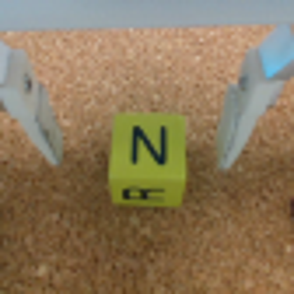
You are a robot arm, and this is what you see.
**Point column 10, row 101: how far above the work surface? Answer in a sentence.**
Its height is 6.0 centimeters.

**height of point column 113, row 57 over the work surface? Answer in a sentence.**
Its height is 0.0 centimeters.

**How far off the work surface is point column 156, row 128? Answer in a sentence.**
Its height is 3.4 centimeters.

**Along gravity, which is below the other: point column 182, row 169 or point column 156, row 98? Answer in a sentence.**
It's point column 156, row 98.

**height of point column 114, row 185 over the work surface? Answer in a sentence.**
It's 2.5 centimeters up.

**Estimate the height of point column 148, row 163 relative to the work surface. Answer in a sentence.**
It's 3.3 centimeters up.

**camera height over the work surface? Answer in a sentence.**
It's 18.0 centimeters up.

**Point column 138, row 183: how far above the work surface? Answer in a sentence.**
Its height is 2.8 centimeters.

